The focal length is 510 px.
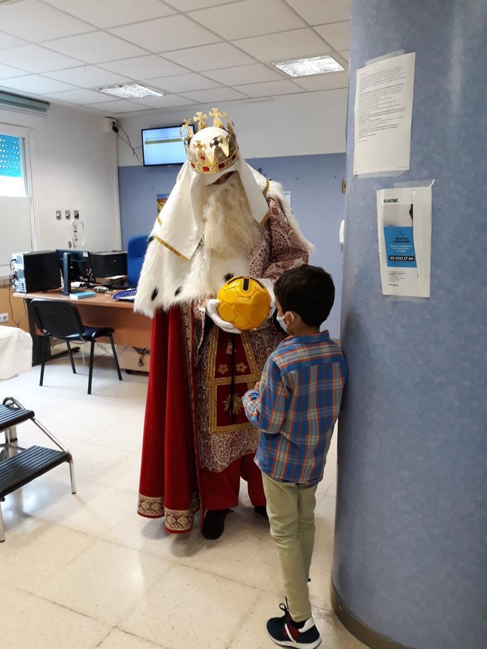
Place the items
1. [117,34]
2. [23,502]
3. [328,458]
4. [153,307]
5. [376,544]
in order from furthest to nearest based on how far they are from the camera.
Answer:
[117,34] > [328,458] > [23,502] > [153,307] > [376,544]

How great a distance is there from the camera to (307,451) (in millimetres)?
1461

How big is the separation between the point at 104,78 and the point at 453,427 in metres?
4.65

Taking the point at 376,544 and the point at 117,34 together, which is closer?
the point at 376,544

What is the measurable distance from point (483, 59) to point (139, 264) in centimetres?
397

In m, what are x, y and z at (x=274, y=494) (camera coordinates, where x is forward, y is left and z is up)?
(1.51, -0.09, -0.50)

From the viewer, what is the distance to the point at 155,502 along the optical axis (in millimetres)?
2127

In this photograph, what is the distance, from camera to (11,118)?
5.30 meters

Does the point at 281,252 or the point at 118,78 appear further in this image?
the point at 118,78

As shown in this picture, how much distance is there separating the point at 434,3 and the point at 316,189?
457 cm

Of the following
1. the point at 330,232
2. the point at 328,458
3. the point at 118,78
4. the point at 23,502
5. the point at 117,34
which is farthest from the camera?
the point at 330,232

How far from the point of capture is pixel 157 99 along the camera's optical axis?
5.59m

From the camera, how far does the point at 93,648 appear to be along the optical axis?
160cm

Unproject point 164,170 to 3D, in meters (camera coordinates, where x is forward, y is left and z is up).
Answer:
(6.50, 1.00, 1.95)

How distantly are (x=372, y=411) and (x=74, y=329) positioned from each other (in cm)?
314

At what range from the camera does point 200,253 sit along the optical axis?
6.64 feet

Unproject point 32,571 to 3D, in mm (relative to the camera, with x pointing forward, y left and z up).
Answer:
(1962, 810, -948)

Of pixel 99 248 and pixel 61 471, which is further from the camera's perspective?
pixel 99 248

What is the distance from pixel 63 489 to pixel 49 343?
2679 millimetres

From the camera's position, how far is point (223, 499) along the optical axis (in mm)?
2129

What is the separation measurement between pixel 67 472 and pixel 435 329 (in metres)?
2.22

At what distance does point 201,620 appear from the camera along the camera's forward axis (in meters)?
1.70

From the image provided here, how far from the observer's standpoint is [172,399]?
2.01 metres
